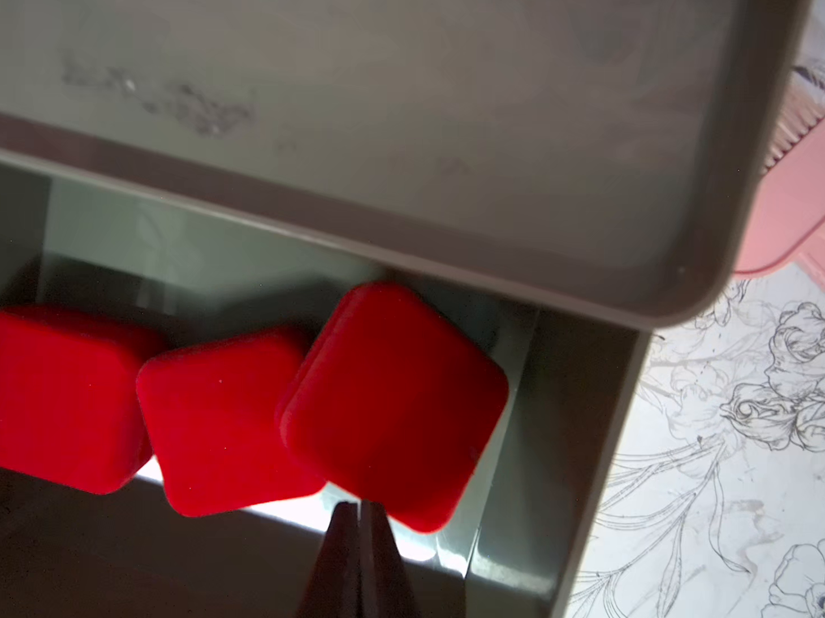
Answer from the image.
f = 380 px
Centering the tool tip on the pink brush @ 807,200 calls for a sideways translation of 302 millimetres to the right.
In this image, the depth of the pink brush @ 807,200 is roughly 258 millimetres.
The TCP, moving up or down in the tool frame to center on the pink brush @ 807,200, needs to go 34 millimetres up.
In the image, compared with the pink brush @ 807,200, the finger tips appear lower.
